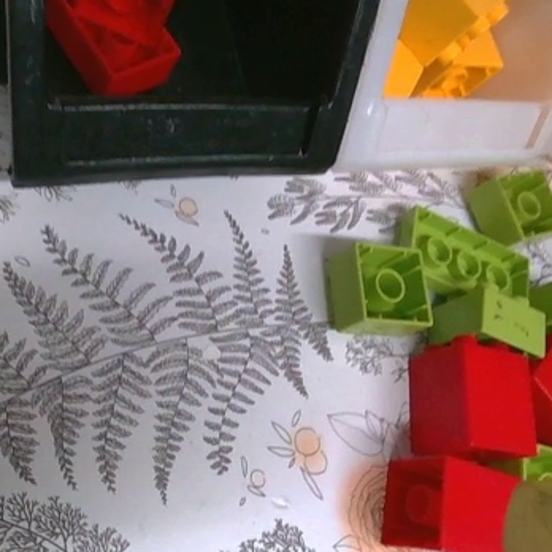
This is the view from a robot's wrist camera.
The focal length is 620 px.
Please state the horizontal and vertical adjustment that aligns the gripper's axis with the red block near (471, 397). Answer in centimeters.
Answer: right 10.1; down 6.1
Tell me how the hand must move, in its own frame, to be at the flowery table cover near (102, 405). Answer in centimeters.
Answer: left 3.0; down 5.4; forward 10.0
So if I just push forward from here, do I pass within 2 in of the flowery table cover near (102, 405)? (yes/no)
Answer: no
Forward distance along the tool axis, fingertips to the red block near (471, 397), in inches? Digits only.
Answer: 4.5
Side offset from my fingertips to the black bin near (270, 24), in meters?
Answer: right 0.031
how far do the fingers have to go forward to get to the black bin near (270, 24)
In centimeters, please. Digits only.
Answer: 19.8
